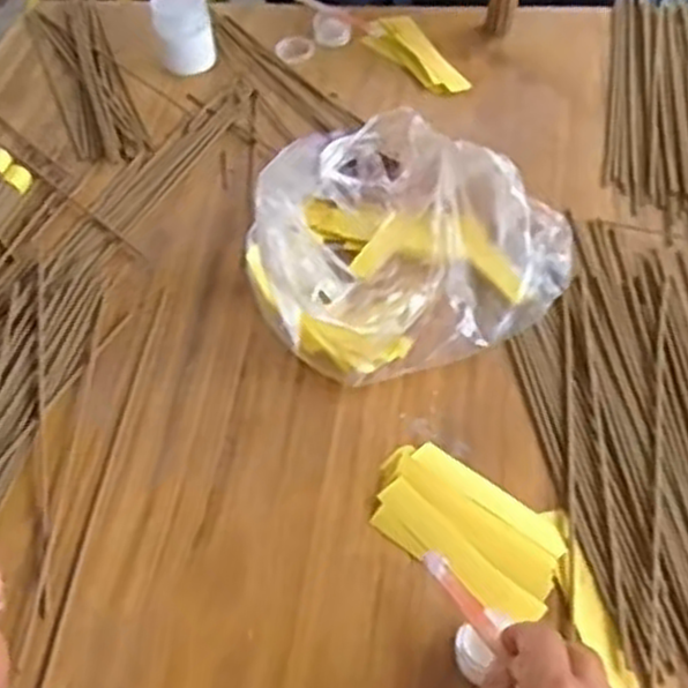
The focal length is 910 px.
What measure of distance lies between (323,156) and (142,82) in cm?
28.5

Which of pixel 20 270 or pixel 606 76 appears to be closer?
pixel 20 270

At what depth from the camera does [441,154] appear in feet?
2.27

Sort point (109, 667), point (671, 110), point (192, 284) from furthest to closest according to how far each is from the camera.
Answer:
point (671, 110) > point (192, 284) > point (109, 667)

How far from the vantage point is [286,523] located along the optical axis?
1.834 ft

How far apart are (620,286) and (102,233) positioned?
408 mm

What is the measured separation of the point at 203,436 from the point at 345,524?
11.6 cm

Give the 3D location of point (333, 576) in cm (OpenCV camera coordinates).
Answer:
(-0.6, 13.6, 53.0)

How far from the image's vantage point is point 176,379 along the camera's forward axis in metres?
0.64

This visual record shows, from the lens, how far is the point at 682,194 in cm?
72.8

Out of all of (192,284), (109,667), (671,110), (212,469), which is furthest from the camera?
(671,110)

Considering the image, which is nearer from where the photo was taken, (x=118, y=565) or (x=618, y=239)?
(x=118, y=565)

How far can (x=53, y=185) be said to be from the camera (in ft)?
2.56

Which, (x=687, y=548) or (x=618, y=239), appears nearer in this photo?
(x=687, y=548)

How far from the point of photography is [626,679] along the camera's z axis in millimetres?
477

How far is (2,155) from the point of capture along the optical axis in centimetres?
77.3

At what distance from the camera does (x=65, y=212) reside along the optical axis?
0.76 metres

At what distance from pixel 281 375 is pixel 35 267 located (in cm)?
23.2

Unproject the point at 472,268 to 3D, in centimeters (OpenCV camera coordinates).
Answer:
(9.3, -5.5, 65.8)

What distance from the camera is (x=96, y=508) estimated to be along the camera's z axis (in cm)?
56.4

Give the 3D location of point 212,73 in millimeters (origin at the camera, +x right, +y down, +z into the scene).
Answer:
(-128, -263, 888)

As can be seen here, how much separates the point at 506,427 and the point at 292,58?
48.8cm

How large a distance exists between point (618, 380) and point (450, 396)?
0.11 metres
